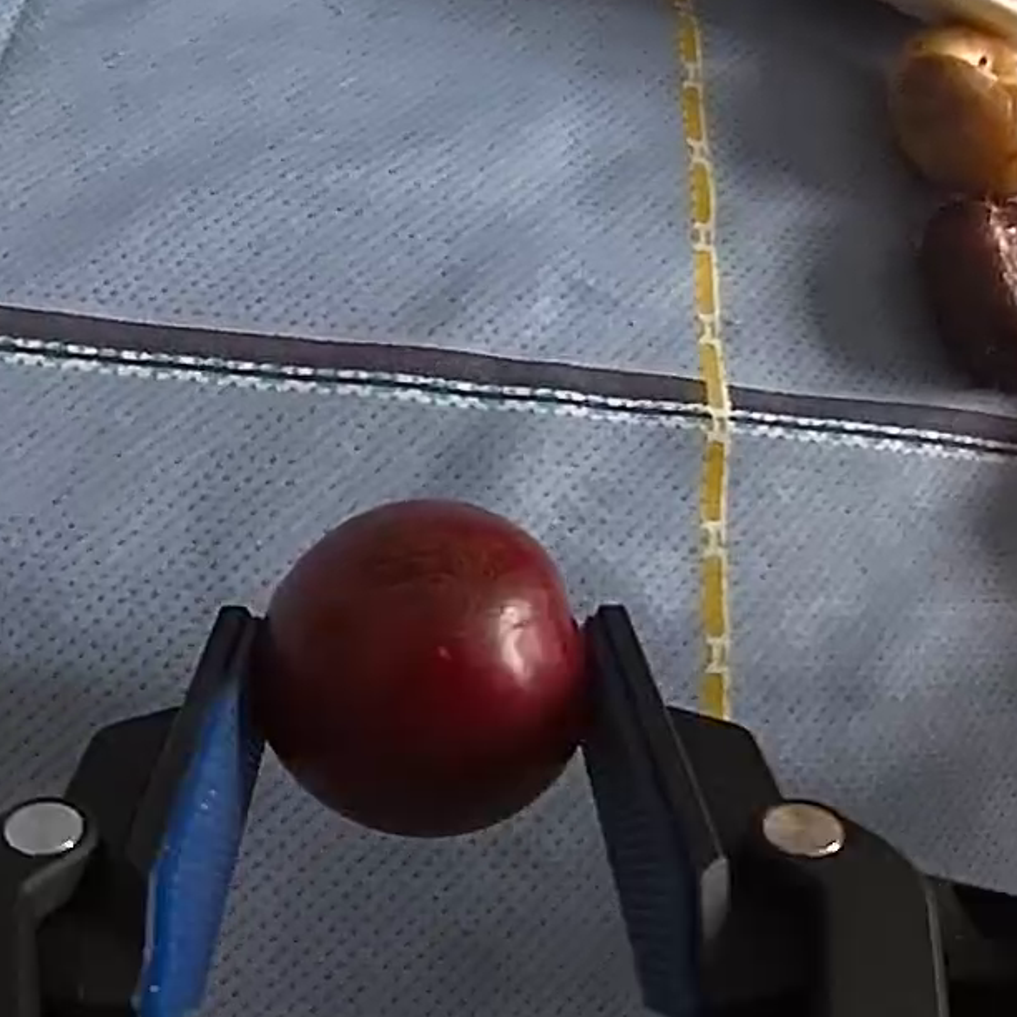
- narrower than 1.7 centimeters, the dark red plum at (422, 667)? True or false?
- false
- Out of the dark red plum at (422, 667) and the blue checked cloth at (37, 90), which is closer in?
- the dark red plum
